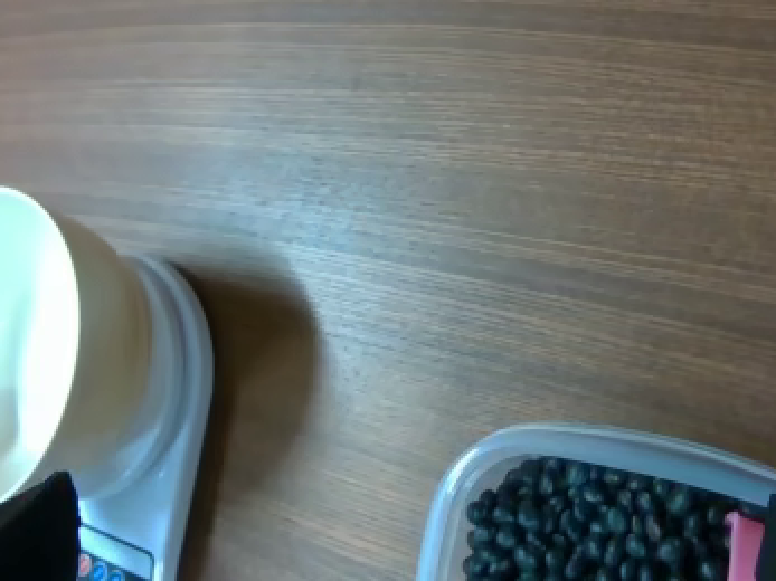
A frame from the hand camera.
Measure the sideways offset of the scale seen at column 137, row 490 from the jaws.
0.165 m to the left
Robot self-check: advance 0.11 m in gripper direction; still short of the scale?
yes
